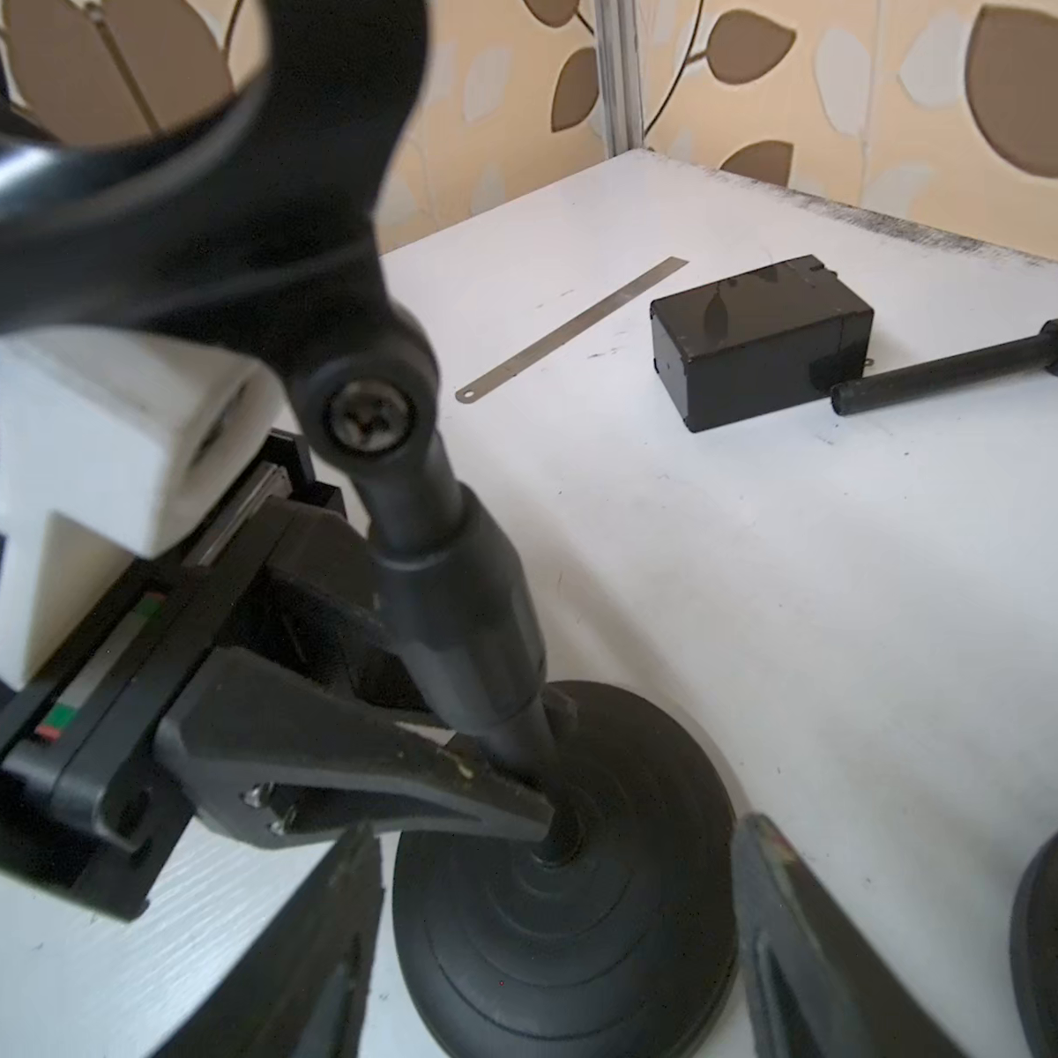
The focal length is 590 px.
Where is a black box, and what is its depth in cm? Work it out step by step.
Position in the image: (759, 339)
Edge pixels: (746, 273), (782, 408)
Size in the image = √((782 − 746)² + (408 − 273)²) = 140 px
Actual size ≈ 7.8 cm
Distance = focal length × actual size / size in the image = 590 × 7.8 / 140 = 32.9 cm
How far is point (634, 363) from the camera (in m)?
0.394
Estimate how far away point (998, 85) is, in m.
0.384
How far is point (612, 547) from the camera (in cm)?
28.9
